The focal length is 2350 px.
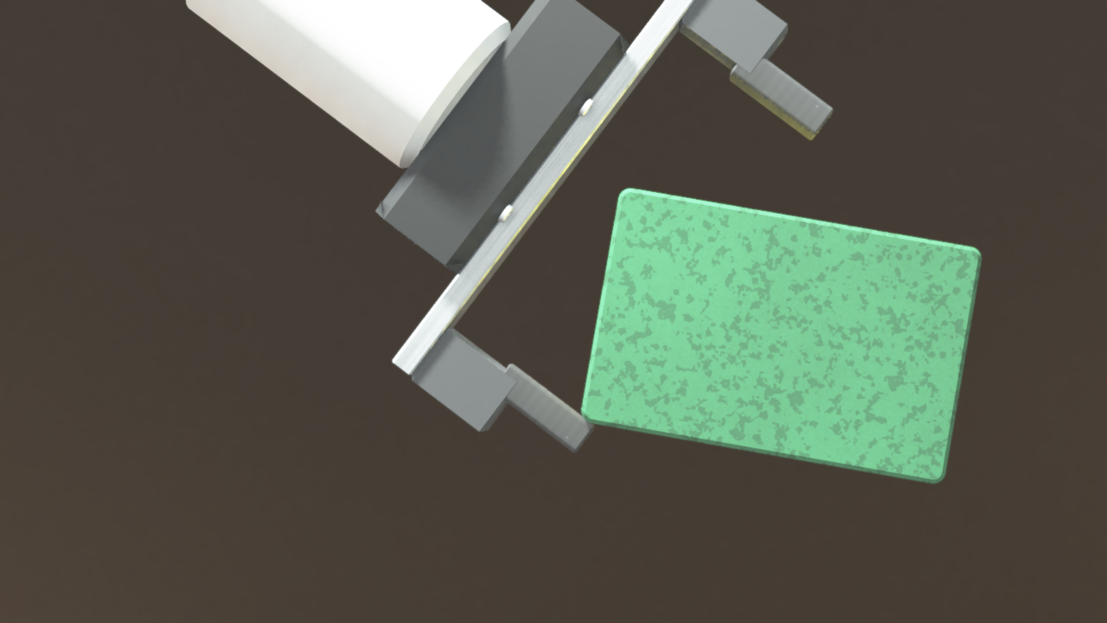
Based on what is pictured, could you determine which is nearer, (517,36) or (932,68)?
(517,36)

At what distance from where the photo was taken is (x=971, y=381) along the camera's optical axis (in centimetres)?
114.5

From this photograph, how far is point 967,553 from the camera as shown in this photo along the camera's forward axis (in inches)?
54.64

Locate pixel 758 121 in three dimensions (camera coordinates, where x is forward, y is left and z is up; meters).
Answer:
(0.856, -0.075, 0.069)

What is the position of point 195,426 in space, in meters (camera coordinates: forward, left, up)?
(0.945, 0.144, -0.046)

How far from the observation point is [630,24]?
30.45 inches

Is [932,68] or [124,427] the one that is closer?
[932,68]

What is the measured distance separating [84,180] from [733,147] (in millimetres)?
244

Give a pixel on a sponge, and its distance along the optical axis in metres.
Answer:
(782, 335), 0.588 metres

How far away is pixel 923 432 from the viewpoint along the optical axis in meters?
0.585

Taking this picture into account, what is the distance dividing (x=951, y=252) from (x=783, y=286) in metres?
0.043

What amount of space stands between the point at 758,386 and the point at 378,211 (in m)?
0.107

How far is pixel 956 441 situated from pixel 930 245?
642 mm

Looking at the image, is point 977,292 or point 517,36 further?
point 977,292

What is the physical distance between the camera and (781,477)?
1186mm

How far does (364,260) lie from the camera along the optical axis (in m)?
0.863

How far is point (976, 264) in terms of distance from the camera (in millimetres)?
587

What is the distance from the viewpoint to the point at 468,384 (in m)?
0.601
